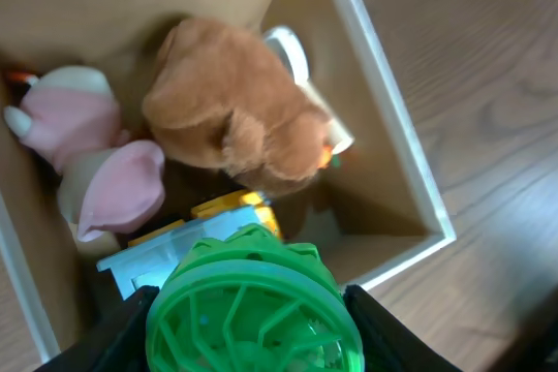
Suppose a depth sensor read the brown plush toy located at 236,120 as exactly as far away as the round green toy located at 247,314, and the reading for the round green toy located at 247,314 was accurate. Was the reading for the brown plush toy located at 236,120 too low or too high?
too low
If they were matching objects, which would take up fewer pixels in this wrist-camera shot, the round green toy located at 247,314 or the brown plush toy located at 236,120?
the brown plush toy
